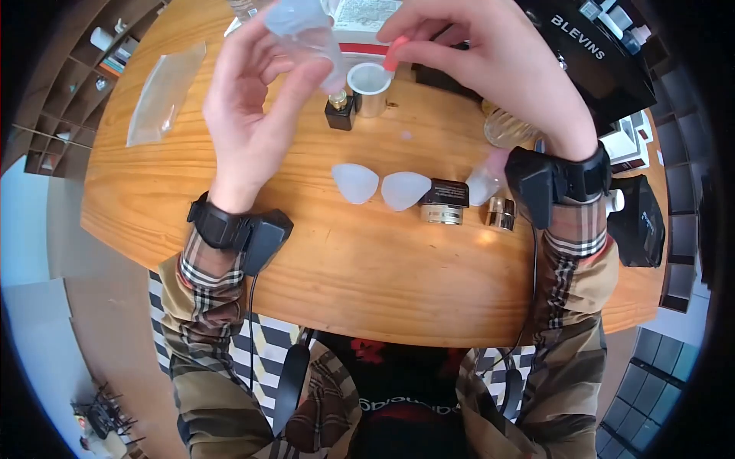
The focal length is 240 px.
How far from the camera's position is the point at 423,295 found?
0.814 feet

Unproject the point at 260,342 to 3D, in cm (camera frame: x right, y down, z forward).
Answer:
(-49.2, 57.5, 102.2)

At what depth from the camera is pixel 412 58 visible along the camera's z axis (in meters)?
0.135

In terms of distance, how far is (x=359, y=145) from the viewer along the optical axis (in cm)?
25.3

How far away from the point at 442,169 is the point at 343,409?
1.140 feet

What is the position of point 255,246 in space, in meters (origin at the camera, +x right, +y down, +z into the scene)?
(-0.093, 0.016, 0.200)

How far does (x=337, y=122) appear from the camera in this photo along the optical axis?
0.234 metres

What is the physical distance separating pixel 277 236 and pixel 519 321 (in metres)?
0.308

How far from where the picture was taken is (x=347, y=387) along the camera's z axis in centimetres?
30.6

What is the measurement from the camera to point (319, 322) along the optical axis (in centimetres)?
25.5

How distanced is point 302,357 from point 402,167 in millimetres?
382

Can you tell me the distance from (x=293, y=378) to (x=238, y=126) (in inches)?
16.78

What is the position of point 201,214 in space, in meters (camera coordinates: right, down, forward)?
(-0.134, -0.013, 0.169)

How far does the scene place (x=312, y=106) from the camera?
254mm

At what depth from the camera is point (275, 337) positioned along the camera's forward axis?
1012 millimetres

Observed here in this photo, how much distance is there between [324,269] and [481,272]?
0.592 ft

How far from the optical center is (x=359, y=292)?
25.3 cm

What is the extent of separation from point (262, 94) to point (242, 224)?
0.115m
